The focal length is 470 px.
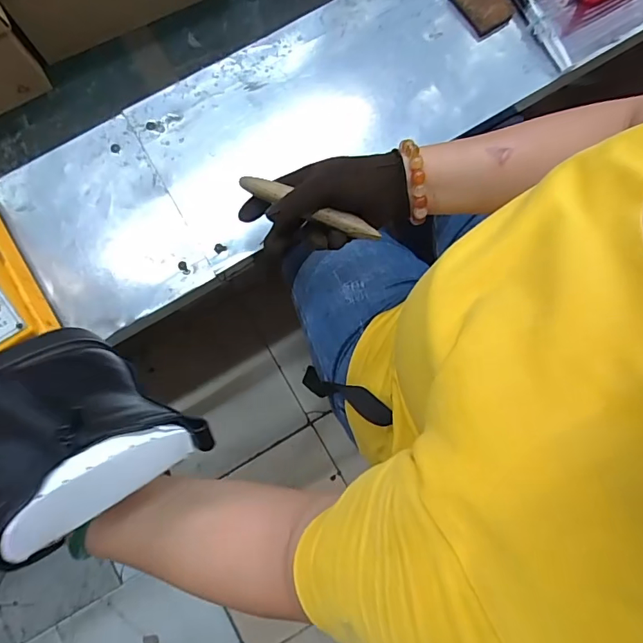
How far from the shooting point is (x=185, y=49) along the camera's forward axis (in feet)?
1.858

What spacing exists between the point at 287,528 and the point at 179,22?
0.605 meters

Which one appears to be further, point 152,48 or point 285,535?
point 152,48

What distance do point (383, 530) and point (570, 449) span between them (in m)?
0.085

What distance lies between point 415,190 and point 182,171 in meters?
0.280

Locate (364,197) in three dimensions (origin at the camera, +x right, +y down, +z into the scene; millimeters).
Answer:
(36, -106, 396)

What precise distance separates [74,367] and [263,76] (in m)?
0.400

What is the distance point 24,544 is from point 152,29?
596mm

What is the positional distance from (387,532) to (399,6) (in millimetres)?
592

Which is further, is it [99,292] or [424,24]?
[424,24]

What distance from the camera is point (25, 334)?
443 millimetres

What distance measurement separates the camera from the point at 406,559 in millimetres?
190

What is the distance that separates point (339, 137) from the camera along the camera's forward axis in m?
0.552

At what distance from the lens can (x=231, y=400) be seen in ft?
3.979

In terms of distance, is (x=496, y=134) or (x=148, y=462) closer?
(x=148, y=462)

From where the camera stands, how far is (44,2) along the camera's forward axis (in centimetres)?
48.0

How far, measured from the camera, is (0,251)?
467mm

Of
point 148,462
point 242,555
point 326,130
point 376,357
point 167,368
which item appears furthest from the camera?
point 167,368

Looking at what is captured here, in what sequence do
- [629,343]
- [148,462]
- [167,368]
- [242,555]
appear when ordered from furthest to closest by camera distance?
[167,368] > [242,555] > [148,462] > [629,343]

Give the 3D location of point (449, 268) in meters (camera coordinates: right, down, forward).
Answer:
(0.078, -0.033, 0.289)

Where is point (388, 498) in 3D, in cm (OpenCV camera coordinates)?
(2.9, 7.9, 21.4)

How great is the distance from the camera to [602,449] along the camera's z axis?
0.543ft

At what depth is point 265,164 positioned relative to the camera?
1.768 ft
